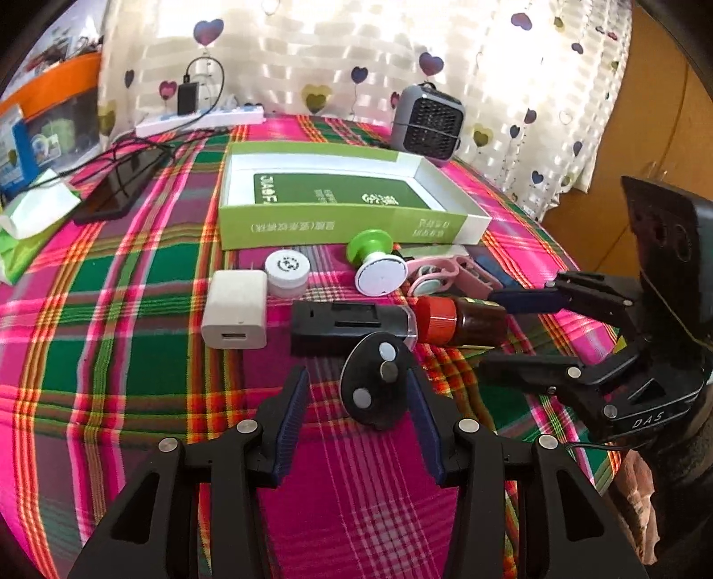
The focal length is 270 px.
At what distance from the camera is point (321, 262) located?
0.626ft

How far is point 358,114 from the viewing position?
545 mm

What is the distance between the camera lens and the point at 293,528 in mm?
83

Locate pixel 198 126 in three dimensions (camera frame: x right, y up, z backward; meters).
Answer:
(-0.284, 0.318, -0.360)

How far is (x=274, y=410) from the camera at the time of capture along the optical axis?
0.274 ft

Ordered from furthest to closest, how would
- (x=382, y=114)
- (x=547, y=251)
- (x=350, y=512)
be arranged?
(x=382, y=114) > (x=547, y=251) > (x=350, y=512)

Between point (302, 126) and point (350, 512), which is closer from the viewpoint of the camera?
point (350, 512)

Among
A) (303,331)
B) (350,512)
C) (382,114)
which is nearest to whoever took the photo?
(350,512)

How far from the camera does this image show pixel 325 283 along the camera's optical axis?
7.02 inches

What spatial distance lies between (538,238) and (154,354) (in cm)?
46.3

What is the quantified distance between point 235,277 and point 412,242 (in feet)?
0.50

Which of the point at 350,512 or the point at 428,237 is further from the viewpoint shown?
the point at 428,237

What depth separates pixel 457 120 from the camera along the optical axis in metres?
0.35

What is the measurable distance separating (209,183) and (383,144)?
31.4 centimetres

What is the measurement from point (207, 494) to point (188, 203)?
228 millimetres

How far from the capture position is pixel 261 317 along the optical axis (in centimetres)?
12.7

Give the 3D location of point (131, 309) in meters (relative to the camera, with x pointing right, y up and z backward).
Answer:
(-0.138, -0.004, -0.127)

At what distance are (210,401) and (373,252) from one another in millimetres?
128

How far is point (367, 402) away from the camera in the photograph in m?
0.12

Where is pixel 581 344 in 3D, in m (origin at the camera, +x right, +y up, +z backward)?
(0.226, -0.042, -0.204)

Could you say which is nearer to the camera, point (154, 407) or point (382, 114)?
point (154, 407)

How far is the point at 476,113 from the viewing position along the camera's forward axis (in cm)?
58.9

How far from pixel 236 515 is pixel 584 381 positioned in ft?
0.44
